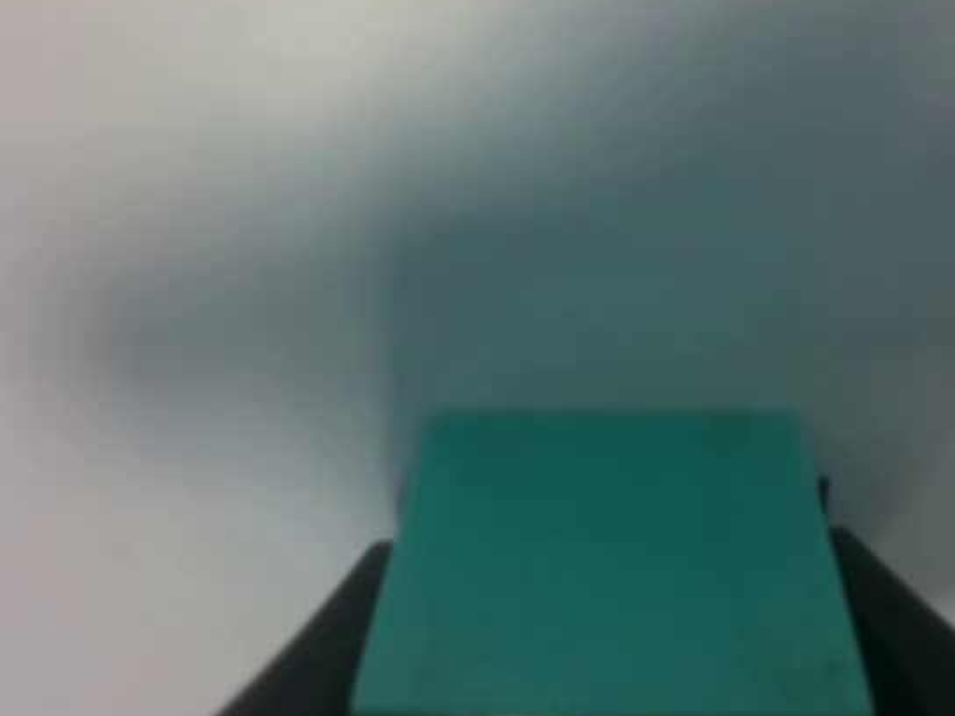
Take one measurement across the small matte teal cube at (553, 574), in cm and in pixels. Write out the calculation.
True size ≈ 4.2 cm
Edges: (385, 574), (838, 574)
Apparent size = 838 - 385 = 453 px
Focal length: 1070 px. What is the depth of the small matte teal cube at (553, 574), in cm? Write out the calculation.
Depth = focal length · true size / apparent size = 1070 · 4.2 / 453 = 9.9 cm
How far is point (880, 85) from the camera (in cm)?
9.9
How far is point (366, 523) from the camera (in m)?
0.125
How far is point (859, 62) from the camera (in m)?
0.098
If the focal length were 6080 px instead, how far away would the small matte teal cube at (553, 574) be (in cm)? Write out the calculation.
Depth = focal length · true size / apparent size = 6080 · 4.2 / 453 = 56.4 cm
